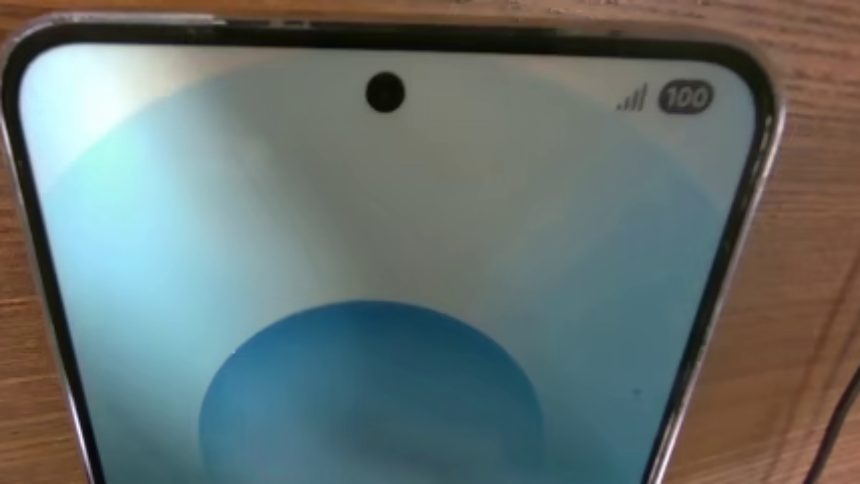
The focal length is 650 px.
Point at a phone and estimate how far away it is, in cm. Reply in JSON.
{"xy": [388, 225], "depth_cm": 6.1}
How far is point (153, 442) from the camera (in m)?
0.072
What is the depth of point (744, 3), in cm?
12.5
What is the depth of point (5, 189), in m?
0.091
